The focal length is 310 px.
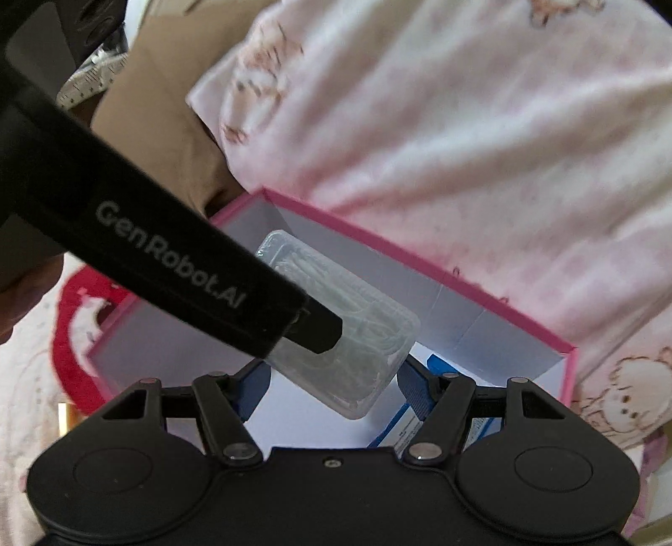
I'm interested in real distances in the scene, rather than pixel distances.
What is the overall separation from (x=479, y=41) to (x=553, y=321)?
0.220m

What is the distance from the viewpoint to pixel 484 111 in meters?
0.180

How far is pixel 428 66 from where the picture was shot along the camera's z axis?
0.599 ft

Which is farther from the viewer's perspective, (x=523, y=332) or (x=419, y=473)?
(x=523, y=332)

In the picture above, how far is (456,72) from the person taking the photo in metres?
0.175

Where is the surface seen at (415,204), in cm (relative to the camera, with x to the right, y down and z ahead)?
(6.9, -7.2, 24.7)

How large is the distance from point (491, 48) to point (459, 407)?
0.762 ft

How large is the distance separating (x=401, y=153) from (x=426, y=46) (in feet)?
0.308

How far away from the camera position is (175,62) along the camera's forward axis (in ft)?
1.112

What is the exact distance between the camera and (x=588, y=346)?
7.26 inches

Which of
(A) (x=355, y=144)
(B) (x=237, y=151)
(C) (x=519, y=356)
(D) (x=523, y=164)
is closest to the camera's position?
(D) (x=523, y=164)

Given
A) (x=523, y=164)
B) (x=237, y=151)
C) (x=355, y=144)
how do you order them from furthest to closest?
1. (x=237, y=151)
2. (x=355, y=144)
3. (x=523, y=164)

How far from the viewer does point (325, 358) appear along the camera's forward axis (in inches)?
4.72

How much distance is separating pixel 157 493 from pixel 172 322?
0.724 ft

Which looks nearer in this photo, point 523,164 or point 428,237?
point 523,164

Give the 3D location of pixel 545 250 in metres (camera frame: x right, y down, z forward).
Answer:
(0.164, -0.031, 0.198)

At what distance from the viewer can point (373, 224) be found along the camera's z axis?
27.8 cm

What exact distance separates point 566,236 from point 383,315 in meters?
0.170

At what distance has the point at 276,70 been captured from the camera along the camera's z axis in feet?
0.797

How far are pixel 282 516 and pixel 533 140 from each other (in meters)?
0.240

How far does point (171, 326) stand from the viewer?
0.776 ft

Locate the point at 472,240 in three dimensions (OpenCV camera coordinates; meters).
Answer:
(0.114, -0.041, 0.234)

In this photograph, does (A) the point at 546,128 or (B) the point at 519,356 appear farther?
(B) the point at 519,356
